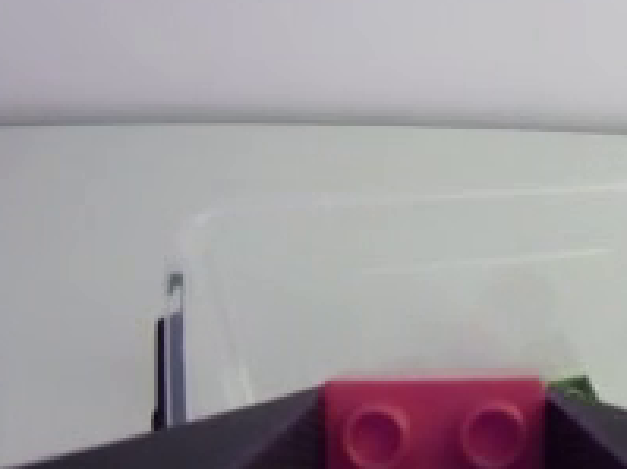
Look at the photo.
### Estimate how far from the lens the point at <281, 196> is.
55.0cm.

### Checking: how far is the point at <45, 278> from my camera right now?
49.6cm.

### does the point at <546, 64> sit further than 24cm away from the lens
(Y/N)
Y.

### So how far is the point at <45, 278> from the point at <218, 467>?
46.9cm.

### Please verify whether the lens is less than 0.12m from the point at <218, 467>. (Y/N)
Y.

